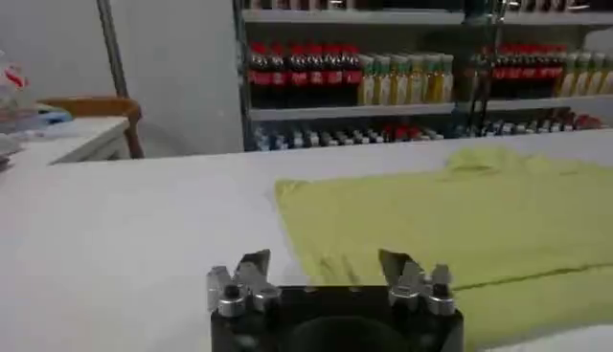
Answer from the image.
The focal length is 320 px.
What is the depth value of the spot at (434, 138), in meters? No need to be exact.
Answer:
1.45 m.
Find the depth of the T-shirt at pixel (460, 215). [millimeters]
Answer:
348 mm.
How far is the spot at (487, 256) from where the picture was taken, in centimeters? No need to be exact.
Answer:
28 cm.
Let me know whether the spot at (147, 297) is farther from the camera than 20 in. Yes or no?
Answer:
No.
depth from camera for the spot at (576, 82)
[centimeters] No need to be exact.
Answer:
147 cm.
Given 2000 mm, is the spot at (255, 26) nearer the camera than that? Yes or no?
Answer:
Yes.
